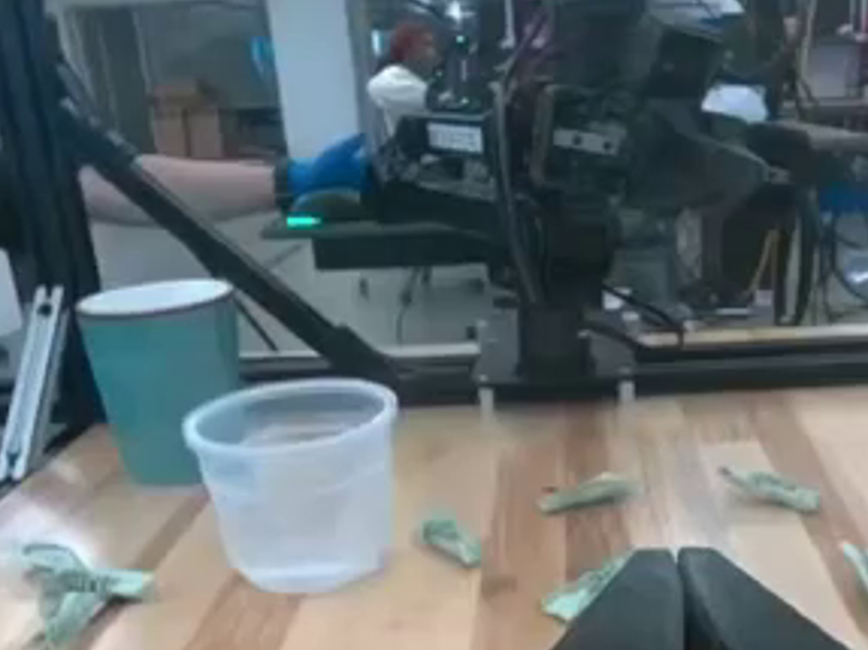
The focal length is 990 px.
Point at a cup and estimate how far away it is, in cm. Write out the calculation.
Location: (158, 325)
Endpoints: (152, 286), (180, 483)
Span in the image = √((180 - 152)² + (483 - 286)²) = 199 px
Real span ≈ 12.7 cm
Distance from the camera = focal length · real span / span in the image = 990 · 12.7 / 199 = 63.2 cm
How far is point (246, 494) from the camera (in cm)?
47.2
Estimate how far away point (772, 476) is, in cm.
60.2
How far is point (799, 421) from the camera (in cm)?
69.3
